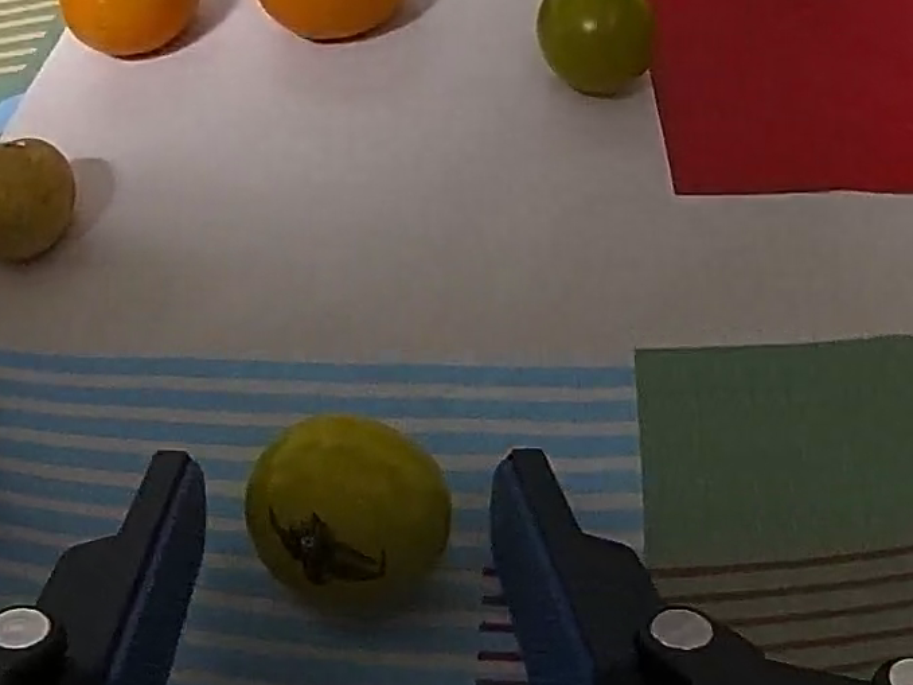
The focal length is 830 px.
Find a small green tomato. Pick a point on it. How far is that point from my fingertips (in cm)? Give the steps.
Where the fingertips would meet: at (353, 476), depth ≈ 12.9 cm
Small green tomato: at (350, 517), depth ≈ 10.6 cm
Forward = object depth - fingertip depth = 10.6 - 12.9 = -2.3 cm
Right of the fingertips ≈ -0.1 cm
Down from the fingertips ≈ -0.1 cm
Straight-line distance = √(forward² + right² + down²) = √((-2.3)² + (-0.1)² + (-0.1)²) = 2.3 cm
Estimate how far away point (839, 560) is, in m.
0.11
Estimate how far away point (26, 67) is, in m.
0.24
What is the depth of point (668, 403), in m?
0.13
